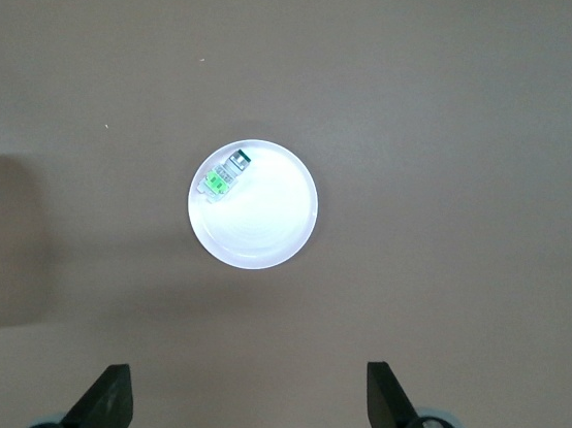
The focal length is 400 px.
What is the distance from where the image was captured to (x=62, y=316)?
0.59m

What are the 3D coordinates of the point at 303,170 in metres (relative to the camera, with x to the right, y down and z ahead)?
(0.024, -0.061, 0.569)

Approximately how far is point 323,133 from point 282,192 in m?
0.10

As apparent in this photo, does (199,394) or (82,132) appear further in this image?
(199,394)

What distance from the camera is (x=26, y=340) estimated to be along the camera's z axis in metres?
0.59

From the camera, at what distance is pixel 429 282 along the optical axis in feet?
1.96

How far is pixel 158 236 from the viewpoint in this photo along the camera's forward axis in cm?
58.4

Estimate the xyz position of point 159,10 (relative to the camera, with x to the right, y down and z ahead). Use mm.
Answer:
(-176, -284, 557)

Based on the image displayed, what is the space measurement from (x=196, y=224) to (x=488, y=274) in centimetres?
43.9

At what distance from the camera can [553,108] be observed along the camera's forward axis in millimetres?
581

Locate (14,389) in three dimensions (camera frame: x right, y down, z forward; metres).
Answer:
(-0.422, 0.273, 0.598)

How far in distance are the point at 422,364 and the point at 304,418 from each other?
0.20 m

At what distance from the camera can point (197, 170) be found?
577 millimetres

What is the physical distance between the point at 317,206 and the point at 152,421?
16.59 inches

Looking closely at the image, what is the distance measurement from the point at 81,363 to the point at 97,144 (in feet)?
1.10

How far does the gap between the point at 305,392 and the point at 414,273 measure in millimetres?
247

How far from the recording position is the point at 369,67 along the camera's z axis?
0.57 meters

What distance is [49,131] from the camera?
1.860 ft

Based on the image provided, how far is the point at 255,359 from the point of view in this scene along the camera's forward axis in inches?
23.72
